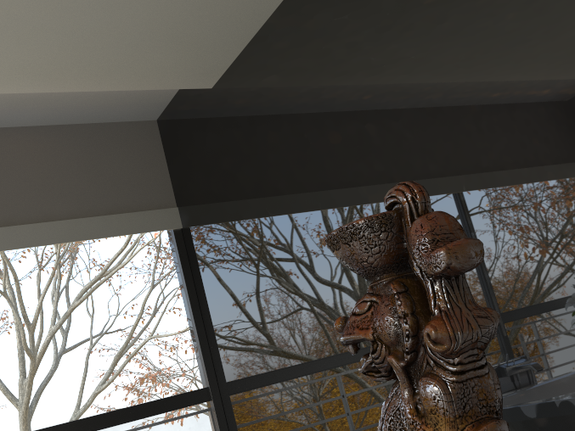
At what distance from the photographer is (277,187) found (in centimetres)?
404

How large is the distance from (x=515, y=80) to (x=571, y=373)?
1.01 meters

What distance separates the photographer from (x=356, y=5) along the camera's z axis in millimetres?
3271

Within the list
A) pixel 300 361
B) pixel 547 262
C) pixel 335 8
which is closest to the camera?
pixel 547 262

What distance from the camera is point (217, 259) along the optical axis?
190 inches

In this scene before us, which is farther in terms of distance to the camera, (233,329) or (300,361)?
(233,329)

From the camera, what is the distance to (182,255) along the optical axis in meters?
5.21

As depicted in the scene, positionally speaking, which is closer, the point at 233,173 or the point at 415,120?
the point at 415,120

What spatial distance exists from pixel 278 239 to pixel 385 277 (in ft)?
11.5

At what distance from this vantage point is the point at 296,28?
3.70 metres

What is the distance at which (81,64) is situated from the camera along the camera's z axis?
3.91 meters

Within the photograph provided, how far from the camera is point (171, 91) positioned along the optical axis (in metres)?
5.02

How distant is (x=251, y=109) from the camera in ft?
13.7

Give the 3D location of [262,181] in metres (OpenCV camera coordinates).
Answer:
(-0.14, -0.19, 4.18)

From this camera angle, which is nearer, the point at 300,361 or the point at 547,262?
the point at 547,262

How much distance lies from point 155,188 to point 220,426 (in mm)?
1676

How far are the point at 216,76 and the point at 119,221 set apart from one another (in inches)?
49.7

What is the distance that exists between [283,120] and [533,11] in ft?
5.53

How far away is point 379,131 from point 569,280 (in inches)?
43.6

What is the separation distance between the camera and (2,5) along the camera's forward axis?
3.23 metres

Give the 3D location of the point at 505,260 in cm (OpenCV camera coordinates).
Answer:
(78, 16, 268)

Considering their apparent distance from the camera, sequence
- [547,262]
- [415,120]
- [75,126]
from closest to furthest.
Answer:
[547,262], [415,120], [75,126]

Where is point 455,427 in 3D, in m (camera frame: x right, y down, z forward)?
(0.12, 0.15, 0.53)
